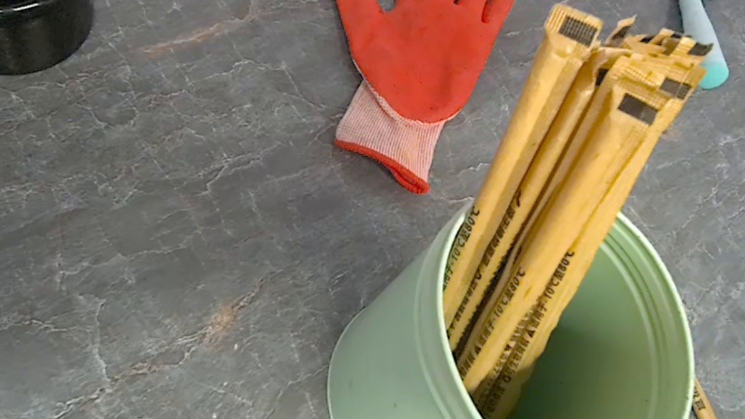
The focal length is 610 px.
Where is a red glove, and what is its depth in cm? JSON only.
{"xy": [418, 49], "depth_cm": 43.6}
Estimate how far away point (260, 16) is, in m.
0.42
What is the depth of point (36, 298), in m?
0.31
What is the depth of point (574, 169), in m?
0.19
